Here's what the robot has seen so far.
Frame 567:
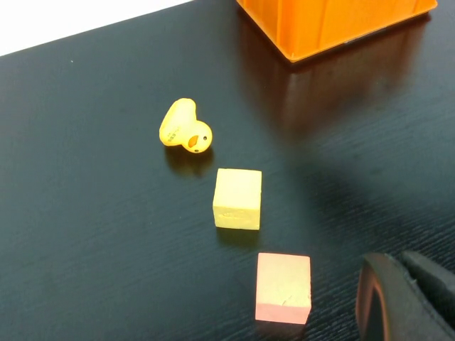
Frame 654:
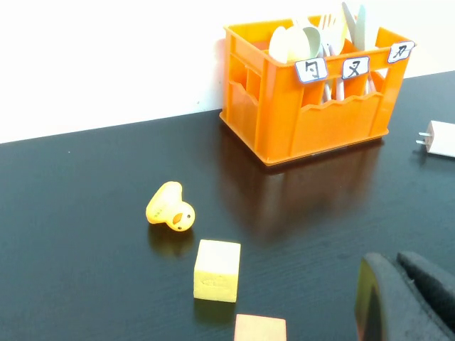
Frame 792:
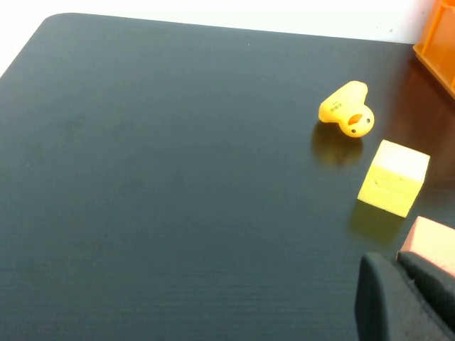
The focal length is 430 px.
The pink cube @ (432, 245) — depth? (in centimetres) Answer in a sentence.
Measured from the camera, the pink cube @ (432, 245) is 25.9 cm away.
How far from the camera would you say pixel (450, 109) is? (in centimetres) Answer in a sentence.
The camera is separated from pixel (450, 109) by 47.1 cm.
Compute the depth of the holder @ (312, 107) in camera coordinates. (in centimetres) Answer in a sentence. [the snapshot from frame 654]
The holder @ (312, 107) appears at a camera distance of 53.0 cm.
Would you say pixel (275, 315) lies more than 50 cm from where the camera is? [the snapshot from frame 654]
No.
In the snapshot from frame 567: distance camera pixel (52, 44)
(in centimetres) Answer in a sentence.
The distance from the camera to pixel (52, 44) is 53.6 cm.
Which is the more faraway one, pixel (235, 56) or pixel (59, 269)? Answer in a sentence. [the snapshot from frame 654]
Depth comparison of pixel (235, 56) and pixel (59, 269): the farther is pixel (235, 56).
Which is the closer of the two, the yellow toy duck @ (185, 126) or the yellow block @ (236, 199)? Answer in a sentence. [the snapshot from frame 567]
The yellow toy duck @ (185, 126) and the yellow block @ (236, 199) differ in depth, and the closer of them is the yellow block.
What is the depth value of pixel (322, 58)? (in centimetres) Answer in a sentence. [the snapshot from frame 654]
Along the camera's viewing axis, pixel (322, 58) is 48.5 cm out.
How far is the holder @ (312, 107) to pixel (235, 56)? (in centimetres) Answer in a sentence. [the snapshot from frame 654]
The distance from the holder @ (312, 107) to pixel (235, 56) is 12.3 cm.
